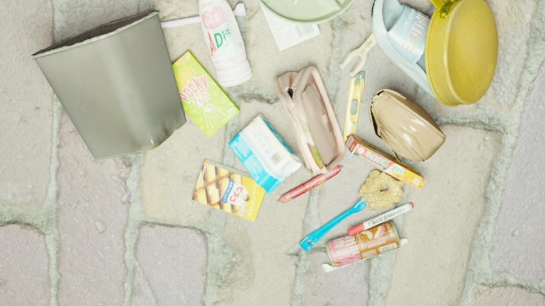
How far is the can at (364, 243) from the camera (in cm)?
118.3
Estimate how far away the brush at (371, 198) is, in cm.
118.3
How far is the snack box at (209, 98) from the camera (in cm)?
113.7
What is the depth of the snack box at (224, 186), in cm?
118.3
